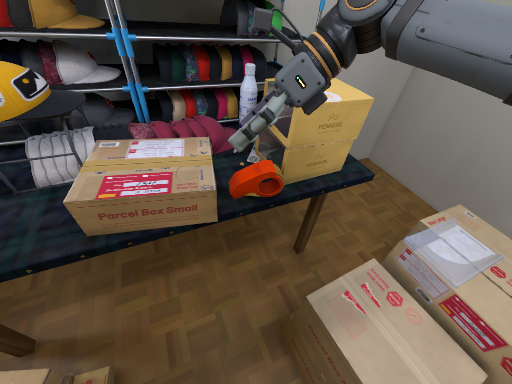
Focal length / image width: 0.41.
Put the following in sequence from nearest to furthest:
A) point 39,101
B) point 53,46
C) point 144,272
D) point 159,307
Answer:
point 39,101 < point 53,46 < point 159,307 < point 144,272

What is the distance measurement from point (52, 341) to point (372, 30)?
1.528 m

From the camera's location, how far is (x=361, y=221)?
1669 mm

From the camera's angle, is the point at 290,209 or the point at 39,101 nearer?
the point at 39,101

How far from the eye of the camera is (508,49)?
0.191 m

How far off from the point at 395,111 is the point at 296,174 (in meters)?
1.778

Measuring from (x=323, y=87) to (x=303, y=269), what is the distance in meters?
1.221

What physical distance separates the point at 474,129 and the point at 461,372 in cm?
157.5

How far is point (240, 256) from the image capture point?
4.490 feet

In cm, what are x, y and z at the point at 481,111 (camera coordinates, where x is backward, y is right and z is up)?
(-145.1, 147.7, 52.7)

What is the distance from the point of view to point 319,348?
2.428ft

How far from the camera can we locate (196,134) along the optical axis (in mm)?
775

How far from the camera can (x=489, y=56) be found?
19.8cm

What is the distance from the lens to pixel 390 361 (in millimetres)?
617

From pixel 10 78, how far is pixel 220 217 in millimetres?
569

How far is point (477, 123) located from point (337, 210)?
1067 millimetres

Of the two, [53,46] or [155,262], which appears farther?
[155,262]

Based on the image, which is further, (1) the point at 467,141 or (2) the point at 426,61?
(1) the point at 467,141

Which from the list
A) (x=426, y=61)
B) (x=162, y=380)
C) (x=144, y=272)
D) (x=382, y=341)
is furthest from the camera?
(x=144, y=272)

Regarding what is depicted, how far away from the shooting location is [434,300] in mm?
727

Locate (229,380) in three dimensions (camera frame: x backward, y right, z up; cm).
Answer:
(-93.9, -11.2, -79.9)

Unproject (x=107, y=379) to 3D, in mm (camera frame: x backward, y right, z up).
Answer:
(-851, -570, -720)

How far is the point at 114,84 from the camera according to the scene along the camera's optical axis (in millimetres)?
780
